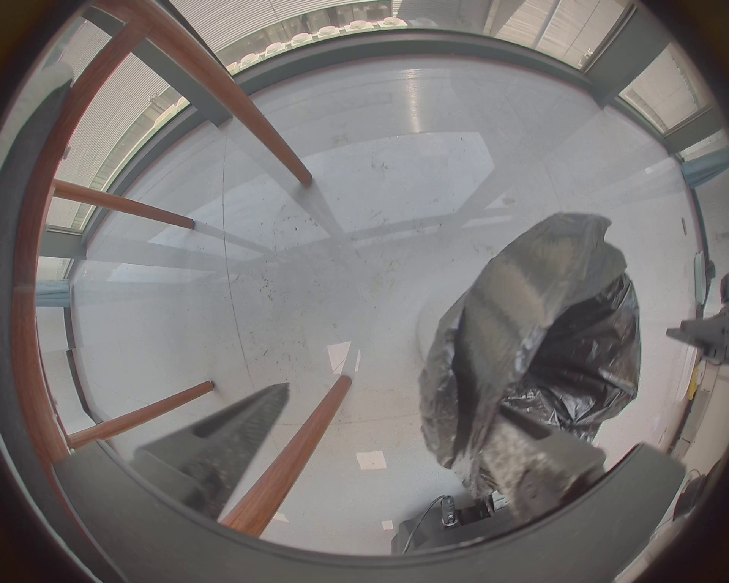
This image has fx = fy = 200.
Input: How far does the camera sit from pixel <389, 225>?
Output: Roughly 36.2cm from the viewpoint.
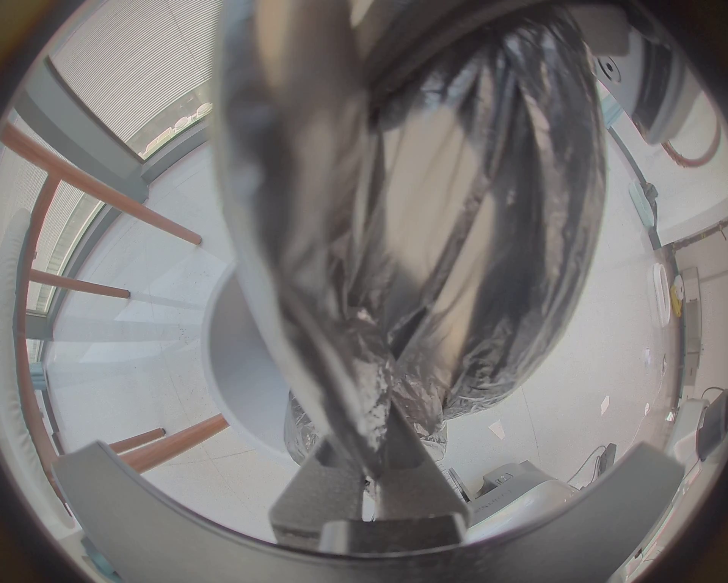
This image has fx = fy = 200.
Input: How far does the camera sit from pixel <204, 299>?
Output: Roughly 39.3cm from the viewpoint.
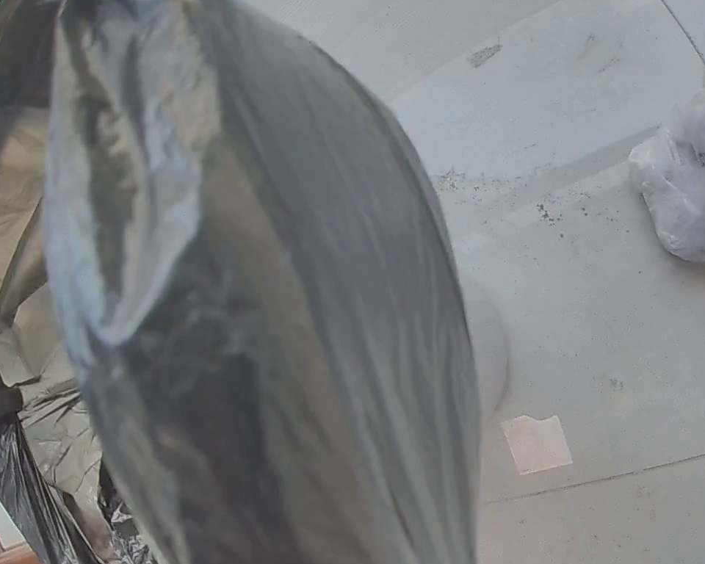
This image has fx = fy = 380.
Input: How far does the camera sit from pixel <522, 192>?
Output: Roughly 30.2cm from the viewpoint.
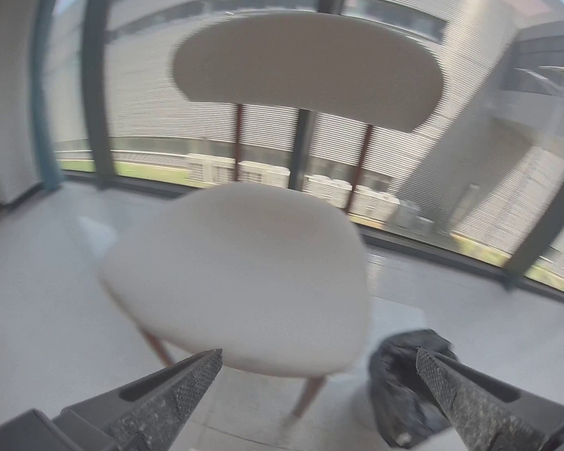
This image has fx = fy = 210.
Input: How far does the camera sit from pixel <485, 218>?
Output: Roughly 81.5cm from the viewpoint.
